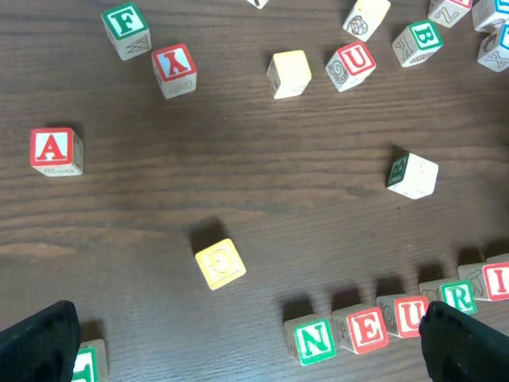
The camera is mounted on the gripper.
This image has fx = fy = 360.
1. In Hebrew reading order, which of the yellow-faced cube at [221, 265] or the green-faced block at [316, 347] would be read last?
the yellow-faced cube
2. If this image loads line by line from the bottom up, which of the blue-faced cube at [502, 47] or the green-faced block at [316, 347] appears on screen first?
the green-faced block
3. If the green-faced block at [316, 347] were pushed toward the left edge of the photo, would it get horizontally farther from the blue-faced cube at [502, 47]?
yes
4. If this photo were printed on thin paper and viewed through the back against a light, would the yellow cube at [289, 75] appear to the right or left of the blue-faced cube at [502, 47]?
right
